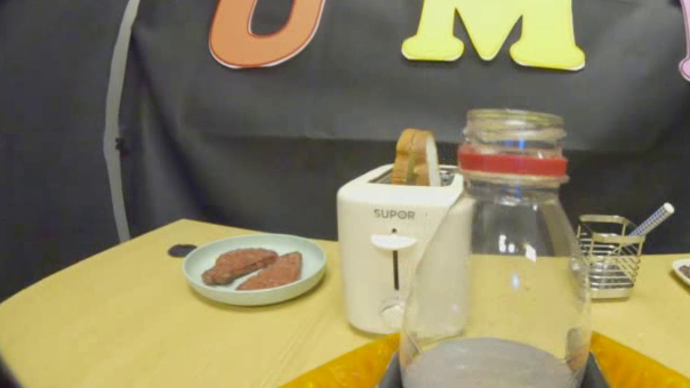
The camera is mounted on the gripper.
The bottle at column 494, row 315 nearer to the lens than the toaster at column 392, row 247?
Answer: Yes.
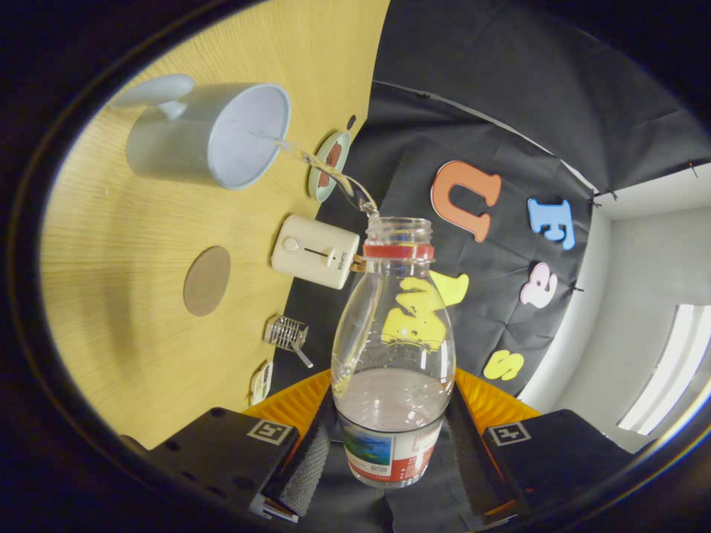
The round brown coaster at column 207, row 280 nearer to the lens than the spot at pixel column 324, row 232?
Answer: Yes.
